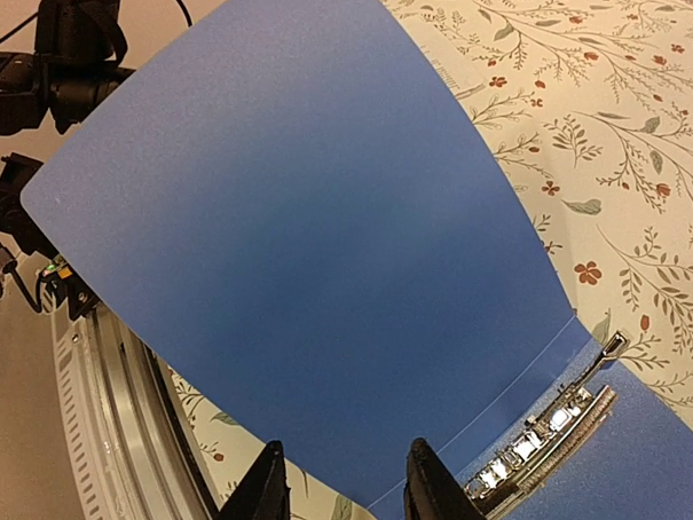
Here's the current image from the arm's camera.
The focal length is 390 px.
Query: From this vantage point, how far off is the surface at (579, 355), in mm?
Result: 189 mm
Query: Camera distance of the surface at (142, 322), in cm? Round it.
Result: 13 cm
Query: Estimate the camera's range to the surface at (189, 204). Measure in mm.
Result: 124 mm
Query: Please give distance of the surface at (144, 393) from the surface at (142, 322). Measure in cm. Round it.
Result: 21 cm
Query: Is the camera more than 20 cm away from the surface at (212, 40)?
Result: No
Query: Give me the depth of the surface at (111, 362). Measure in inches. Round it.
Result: 13 in
